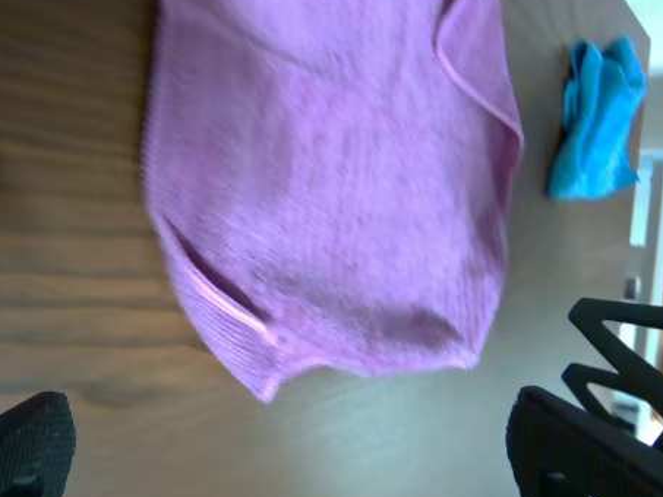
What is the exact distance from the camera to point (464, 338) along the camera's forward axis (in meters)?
0.344

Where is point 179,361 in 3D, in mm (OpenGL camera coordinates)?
(-60, -44, -181)

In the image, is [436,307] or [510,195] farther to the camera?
[510,195]

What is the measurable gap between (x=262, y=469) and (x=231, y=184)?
0.135 m

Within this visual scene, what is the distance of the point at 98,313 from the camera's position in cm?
15.4

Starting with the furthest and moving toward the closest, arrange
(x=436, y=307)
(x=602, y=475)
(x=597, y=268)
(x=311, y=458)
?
1. (x=597, y=268)
2. (x=436, y=307)
3. (x=311, y=458)
4. (x=602, y=475)

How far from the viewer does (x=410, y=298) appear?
306 millimetres

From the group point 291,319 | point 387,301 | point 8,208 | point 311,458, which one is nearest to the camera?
point 8,208

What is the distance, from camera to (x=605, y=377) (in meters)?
0.324

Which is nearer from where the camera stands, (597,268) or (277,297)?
(277,297)

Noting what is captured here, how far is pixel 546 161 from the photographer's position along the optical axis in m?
0.469

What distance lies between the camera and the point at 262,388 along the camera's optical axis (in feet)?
0.681

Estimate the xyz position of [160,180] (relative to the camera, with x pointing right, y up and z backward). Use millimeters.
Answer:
(-62, 25, -166)

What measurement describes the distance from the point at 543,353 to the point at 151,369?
46.1 centimetres

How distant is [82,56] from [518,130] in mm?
341

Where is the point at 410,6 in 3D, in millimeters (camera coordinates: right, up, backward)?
(44, 139, -275)

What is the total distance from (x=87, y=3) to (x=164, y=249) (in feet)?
0.278

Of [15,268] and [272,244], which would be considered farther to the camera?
[272,244]

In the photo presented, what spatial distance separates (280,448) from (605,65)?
0.488m

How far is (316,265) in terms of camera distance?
23.6 cm

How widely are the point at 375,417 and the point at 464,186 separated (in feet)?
0.559

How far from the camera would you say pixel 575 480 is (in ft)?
0.240

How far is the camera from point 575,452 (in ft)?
0.240
